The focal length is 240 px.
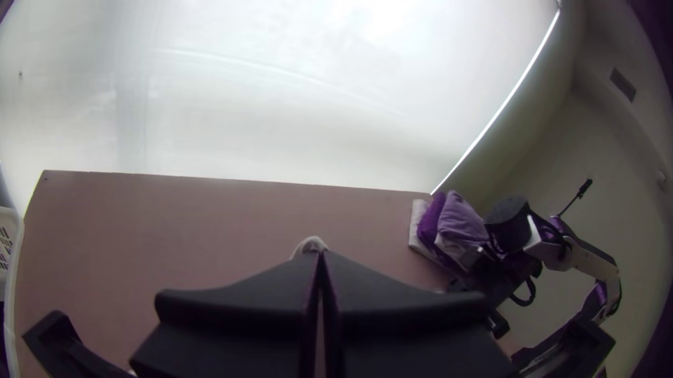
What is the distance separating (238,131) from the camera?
58.8 centimetres

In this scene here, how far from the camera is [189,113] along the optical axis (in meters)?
0.502

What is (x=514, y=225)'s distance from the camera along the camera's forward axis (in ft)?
0.759

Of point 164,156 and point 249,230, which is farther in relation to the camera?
point 164,156

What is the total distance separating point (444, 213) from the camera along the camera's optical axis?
0.573 meters

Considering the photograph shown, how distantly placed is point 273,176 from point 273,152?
8.7 cm

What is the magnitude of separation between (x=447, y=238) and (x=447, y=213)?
68mm

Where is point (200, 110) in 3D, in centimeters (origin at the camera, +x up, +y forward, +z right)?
(20.1, 50.7, -28.5)

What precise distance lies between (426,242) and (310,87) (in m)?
0.500

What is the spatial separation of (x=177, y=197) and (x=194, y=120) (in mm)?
225

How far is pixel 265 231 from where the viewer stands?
1.456 ft

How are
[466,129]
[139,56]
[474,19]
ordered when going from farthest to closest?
1. [466,129]
2. [474,19]
3. [139,56]

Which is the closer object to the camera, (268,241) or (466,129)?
(268,241)

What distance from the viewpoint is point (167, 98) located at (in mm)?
452

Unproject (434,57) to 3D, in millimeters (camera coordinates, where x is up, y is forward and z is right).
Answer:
(413, 589, 350)

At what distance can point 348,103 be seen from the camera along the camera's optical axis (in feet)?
2.078

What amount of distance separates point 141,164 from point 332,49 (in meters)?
0.591

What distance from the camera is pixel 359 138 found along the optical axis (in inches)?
29.20

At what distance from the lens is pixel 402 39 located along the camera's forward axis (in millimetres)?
520

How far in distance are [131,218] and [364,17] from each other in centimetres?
63.8

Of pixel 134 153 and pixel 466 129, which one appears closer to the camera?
pixel 134 153

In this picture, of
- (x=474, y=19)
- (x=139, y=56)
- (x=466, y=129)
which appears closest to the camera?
(x=139, y=56)

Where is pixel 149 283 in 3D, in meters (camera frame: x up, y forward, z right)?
(-0.132, 0.273, -0.249)
